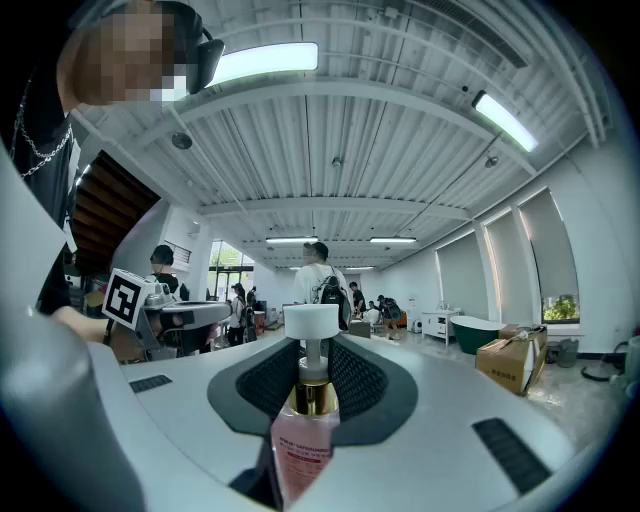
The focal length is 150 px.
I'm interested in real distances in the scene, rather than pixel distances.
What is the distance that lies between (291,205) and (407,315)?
5.146 m

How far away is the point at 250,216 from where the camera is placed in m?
2.906

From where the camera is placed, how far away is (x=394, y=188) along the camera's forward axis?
2.135 metres

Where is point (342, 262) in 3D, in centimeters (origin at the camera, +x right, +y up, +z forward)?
(88.3, -11.9, 518.8)

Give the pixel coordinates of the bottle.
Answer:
(306, 440)

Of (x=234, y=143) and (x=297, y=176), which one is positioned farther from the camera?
(x=297, y=176)

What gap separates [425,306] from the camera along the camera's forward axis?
4.058 meters

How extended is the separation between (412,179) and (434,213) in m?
1.013

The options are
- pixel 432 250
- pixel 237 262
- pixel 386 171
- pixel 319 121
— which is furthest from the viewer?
pixel 237 262

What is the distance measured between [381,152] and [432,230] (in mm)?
3112

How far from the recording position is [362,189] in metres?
2.211

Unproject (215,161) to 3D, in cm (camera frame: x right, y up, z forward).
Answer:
(-130.8, 126.0, 153.3)

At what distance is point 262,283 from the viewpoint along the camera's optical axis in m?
5.410

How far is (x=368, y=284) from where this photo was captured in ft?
17.726

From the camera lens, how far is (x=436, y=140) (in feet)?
3.949

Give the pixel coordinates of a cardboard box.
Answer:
(515, 361)

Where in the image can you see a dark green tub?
(478,329)

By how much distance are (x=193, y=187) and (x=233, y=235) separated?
1852mm

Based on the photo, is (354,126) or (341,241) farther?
(341,241)

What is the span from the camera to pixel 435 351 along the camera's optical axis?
2441 millimetres
